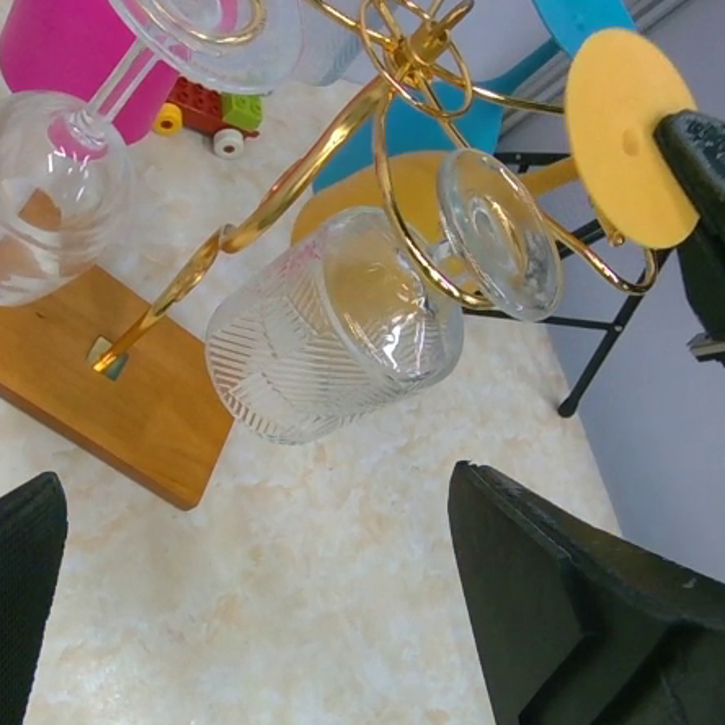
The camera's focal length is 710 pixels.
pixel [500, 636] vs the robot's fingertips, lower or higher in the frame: Lower.
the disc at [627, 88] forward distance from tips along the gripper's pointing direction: 14.7 centimeters.
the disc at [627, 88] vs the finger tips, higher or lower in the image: Higher.
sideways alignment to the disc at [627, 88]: Right by 12.0 centimeters.
